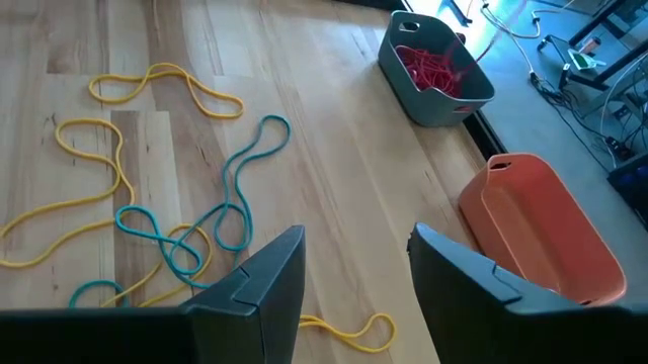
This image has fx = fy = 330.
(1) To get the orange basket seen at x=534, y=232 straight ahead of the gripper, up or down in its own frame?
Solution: down
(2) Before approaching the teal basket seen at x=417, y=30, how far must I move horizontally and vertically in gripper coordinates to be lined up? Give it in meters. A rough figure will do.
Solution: 0.11 to the right and 0.09 up
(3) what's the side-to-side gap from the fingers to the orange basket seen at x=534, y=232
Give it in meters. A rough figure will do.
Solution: 0.22 to the right
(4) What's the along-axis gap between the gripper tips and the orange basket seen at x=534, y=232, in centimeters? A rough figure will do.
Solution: 23
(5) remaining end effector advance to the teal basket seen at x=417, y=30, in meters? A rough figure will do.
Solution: 0.40
